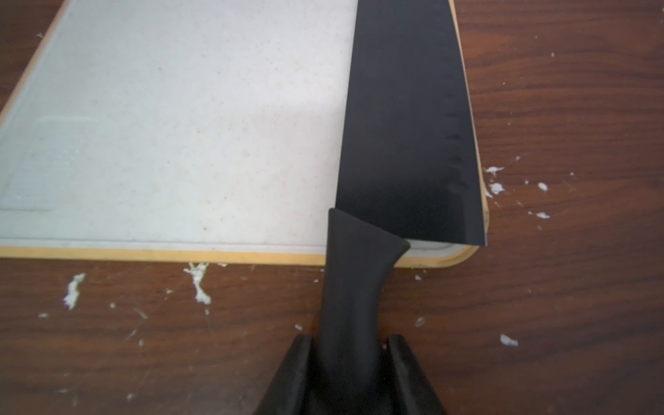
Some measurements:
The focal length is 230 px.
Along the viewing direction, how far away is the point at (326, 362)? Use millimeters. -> 77 mm.
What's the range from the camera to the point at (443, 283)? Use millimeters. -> 109 mm.
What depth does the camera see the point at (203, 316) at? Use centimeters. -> 10.5 cm.
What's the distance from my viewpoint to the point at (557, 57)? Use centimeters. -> 15.1 cm.
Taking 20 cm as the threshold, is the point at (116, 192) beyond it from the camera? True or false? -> False.
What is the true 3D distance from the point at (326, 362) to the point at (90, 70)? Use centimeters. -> 21.0 cm.
